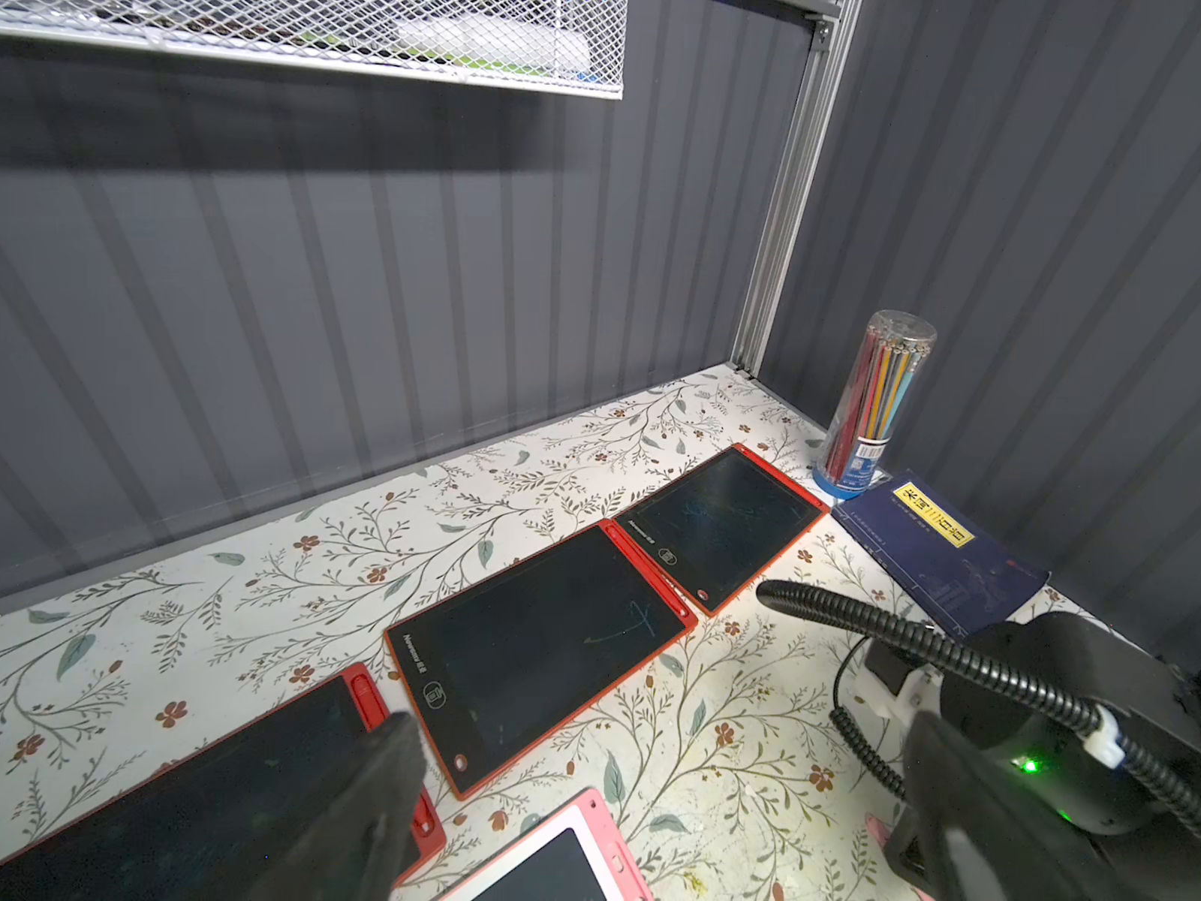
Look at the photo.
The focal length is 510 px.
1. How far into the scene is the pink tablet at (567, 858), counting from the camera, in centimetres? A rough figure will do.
31
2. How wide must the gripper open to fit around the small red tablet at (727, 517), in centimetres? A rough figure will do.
14
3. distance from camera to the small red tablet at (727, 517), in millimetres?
553
